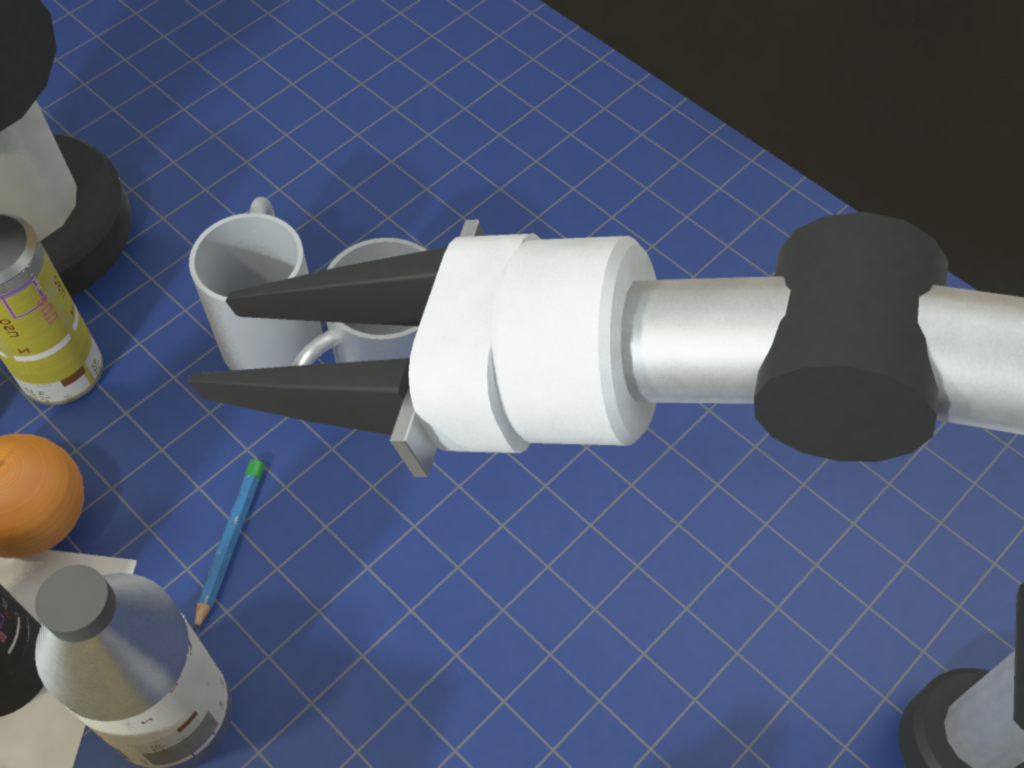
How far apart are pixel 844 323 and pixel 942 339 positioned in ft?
0.10

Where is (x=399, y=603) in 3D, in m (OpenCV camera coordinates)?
(-0.066, 0.128, 0.669)

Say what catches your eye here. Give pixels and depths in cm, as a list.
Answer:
- bottle (130, 667): 50.9 cm
- can (41, 322): 66.5 cm

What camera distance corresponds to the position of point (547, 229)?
2.673 feet

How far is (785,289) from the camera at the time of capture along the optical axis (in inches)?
14.08

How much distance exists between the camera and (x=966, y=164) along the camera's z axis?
1747 millimetres

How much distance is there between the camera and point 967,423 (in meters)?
0.35

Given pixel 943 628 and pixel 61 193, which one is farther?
pixel 61 193

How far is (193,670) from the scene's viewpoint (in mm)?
555

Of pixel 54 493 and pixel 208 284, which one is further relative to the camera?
pixel 208 284

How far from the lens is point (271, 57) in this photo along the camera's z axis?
2.960 ft

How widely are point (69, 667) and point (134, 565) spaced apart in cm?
18.0

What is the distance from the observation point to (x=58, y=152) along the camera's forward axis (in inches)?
29.63

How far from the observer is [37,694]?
63.8cm

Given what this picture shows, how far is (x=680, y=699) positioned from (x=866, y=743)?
0.338ft

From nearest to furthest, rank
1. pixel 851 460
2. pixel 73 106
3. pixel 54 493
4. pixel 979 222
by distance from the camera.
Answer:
pixel 851 460 → pixel 54 493 → pixel 73 106 → pixel 979 222

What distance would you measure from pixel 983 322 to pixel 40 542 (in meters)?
0.52

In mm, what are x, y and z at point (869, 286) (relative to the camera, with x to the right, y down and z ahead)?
(106, -29, 342)
